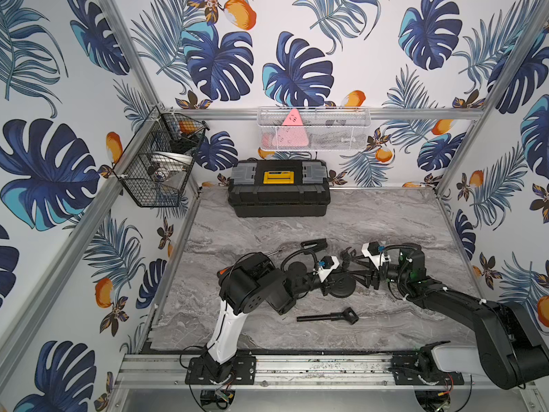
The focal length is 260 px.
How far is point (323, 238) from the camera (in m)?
1.054
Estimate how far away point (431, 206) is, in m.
1.179
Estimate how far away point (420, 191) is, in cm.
123.1
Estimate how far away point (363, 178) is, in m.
1.236
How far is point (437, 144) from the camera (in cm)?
108.3
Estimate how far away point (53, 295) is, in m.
0.520
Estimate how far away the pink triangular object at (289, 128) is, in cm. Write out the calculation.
Real size ~ 12.2 cm
Edges: (289, 111), (289, 146)
Size in the image = 146 - 111 = 35 px
Depth = focal length * real size / size in the image = 260 * 12.2 / 35 = 90.6 cm
